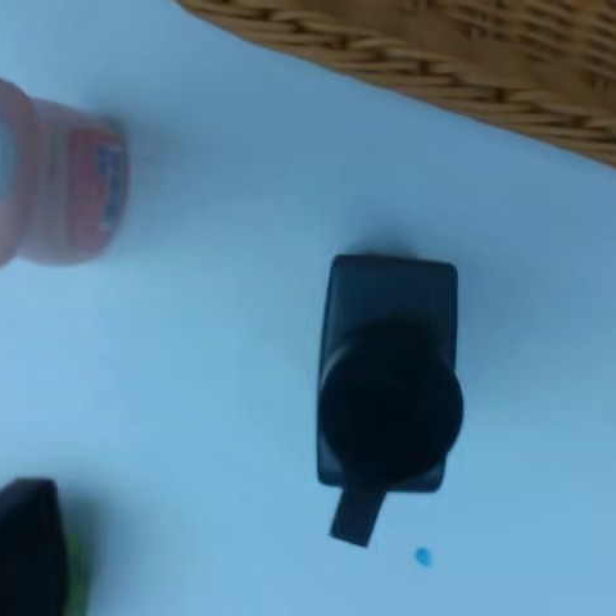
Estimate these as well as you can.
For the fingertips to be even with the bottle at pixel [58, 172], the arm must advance 0.149 m.
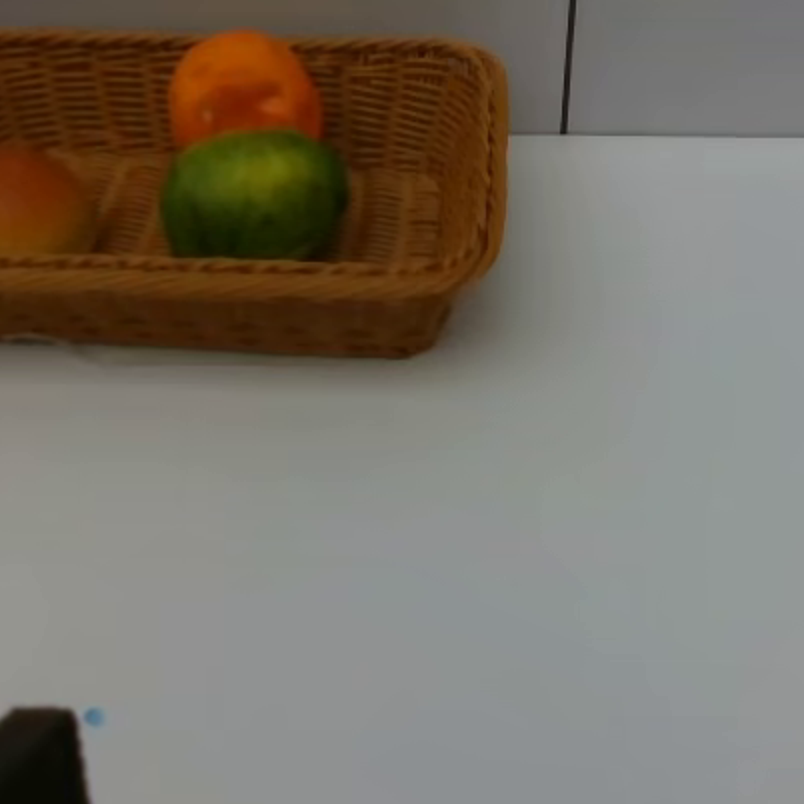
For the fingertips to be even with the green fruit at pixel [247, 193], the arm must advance 0.424 m.
